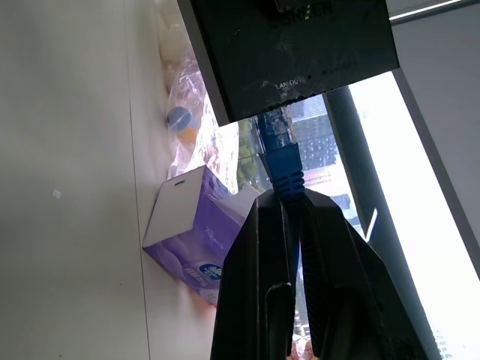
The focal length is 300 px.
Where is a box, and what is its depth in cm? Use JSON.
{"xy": [190, 235], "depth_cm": 23.0}
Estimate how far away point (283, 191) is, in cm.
8.6
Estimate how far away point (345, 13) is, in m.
0.068
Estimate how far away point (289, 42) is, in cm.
6.8
